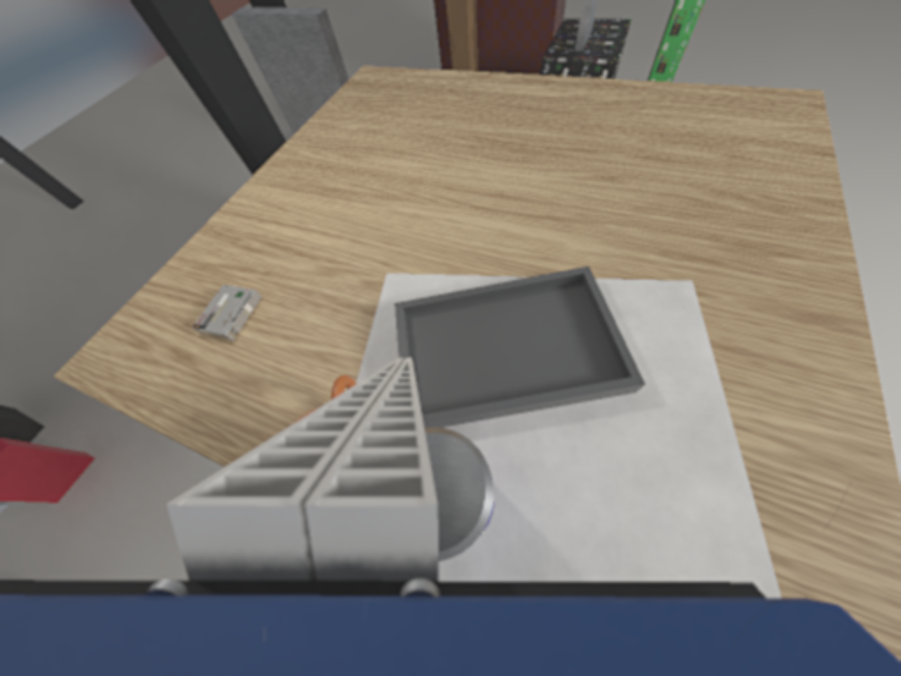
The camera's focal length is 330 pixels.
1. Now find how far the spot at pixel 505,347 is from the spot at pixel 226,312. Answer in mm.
337
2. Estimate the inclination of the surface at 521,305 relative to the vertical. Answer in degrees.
90
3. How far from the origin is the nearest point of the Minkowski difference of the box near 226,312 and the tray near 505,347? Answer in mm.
188
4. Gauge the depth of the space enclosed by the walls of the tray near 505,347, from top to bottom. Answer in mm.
14
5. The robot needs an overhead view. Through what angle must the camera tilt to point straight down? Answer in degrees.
30
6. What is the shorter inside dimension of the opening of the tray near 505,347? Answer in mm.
123
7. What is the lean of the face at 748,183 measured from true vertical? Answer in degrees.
90
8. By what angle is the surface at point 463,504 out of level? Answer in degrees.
0
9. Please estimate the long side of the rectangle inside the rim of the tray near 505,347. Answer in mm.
200
